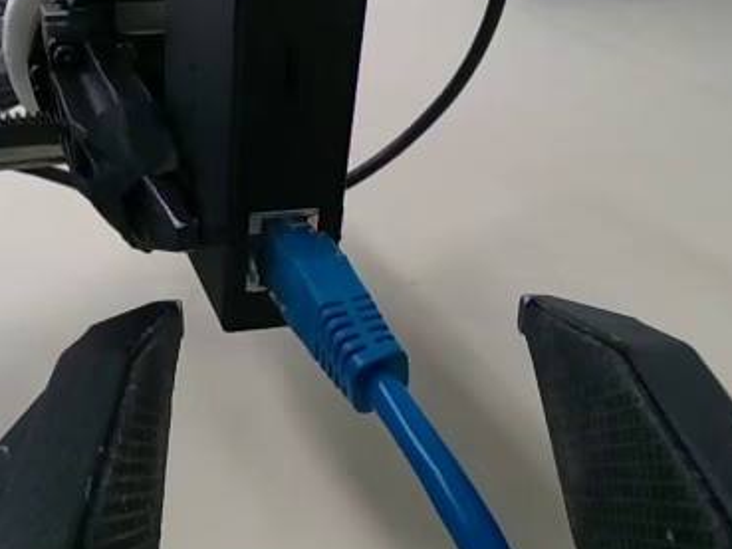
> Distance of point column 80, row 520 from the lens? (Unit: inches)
Approximately 2in
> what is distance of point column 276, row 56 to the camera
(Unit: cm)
Approximately 12cm
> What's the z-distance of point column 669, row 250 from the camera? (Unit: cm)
Approximately 31cm
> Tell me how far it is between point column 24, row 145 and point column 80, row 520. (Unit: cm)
Approximately 15cm
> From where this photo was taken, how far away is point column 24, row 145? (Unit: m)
Approximately 0.19m
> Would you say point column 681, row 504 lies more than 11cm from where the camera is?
No
